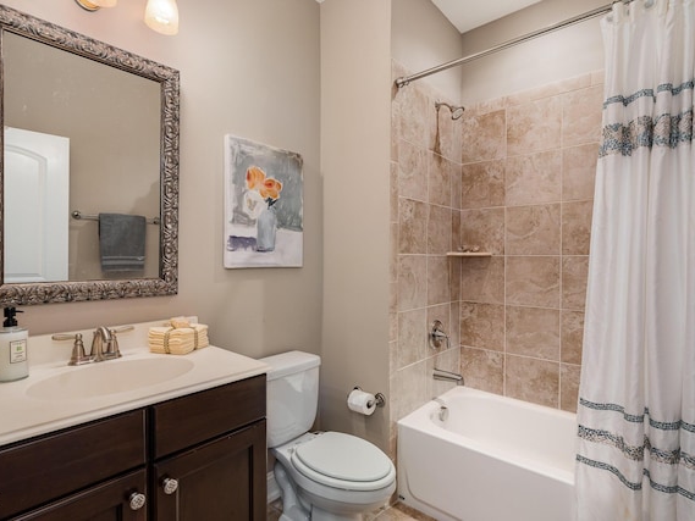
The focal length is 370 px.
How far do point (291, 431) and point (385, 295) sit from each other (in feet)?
2.59

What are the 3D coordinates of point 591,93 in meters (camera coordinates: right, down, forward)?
(1.33, -0.91, 2.03)

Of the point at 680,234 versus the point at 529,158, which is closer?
the point at 680,234

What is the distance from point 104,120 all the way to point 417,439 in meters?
1.97

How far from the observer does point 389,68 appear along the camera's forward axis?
6.17 ft

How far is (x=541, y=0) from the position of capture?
2.21 meters

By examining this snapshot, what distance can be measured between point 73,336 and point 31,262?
0.28 meters

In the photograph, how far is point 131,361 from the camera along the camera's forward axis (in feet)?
4.29

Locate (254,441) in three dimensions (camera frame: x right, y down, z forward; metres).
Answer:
(-0.31, 0.61, 1.25)

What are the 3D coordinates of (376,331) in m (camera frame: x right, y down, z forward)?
(0.15, 0.37, 1.94)

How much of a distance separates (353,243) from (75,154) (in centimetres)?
127

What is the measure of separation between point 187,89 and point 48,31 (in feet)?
1.56

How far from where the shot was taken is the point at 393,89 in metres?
1.89

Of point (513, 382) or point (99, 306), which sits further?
point (513, 382)

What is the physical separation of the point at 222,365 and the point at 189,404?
211 mm

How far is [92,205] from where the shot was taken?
1345 mm

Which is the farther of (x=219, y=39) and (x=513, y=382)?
(x=513, y=382)

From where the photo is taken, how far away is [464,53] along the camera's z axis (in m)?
2.54

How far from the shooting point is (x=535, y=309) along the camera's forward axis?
2216 millimetres

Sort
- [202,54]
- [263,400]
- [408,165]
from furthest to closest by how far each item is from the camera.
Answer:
1. [408,165]
2. [202,54]
3. [263,400]

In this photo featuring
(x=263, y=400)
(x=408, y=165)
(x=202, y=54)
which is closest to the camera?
(x=263, y=400)

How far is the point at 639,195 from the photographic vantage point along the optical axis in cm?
137

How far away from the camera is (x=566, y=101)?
2.11 meters
